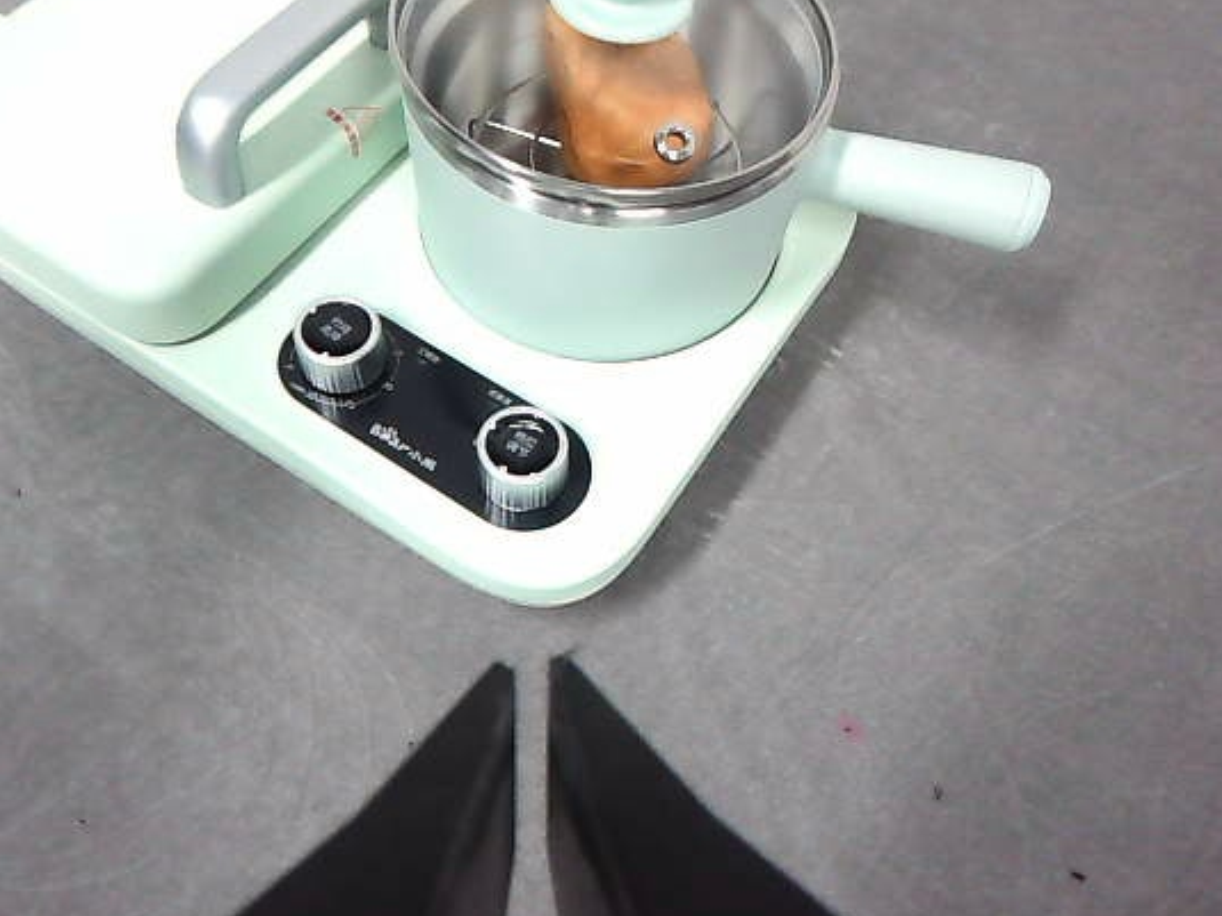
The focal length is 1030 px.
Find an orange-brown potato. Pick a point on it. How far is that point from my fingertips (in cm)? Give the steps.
Where the fingertips would meet: at (535, 696), depth ≈ 12.3 cm
Orange-brown potato: at (617, 92), depth ≈ 36.0 cm
Forward = object depth - fingertip depth = 36.0 - 12.3 = 23.7 cm
Right of the fingertips ≈ 3.1 cm
Down from the fingertips ≈ -15.4 cm
Straight-line distance = sqrt(forward^2 + right^2 + down^2) = sqrt(23.7^2 + 3.1^2 + (-15.4)^2) = 28.4 cm
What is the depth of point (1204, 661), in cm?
40.5
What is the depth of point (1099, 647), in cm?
40.7
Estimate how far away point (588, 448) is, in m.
0.384
